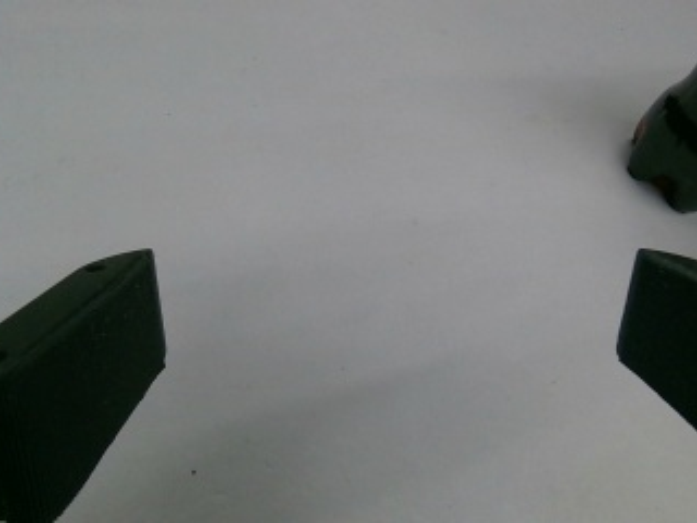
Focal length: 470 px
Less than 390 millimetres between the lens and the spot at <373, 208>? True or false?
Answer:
True
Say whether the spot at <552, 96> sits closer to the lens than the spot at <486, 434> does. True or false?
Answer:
False
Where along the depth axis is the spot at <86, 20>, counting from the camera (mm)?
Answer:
204 millimetres
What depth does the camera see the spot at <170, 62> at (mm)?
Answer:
204 millimetres
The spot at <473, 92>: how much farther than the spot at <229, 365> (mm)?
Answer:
96 millimetres
